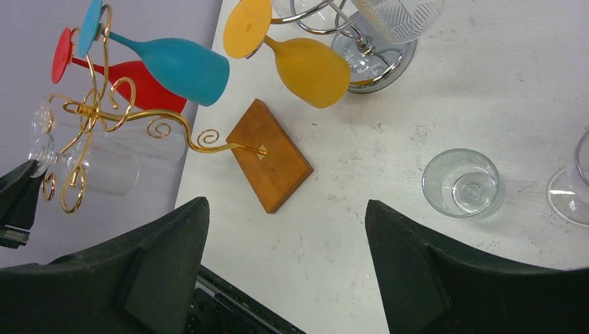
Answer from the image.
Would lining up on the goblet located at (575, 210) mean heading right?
Yes.
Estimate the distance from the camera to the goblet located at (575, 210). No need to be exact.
Approximately 0.31 m.
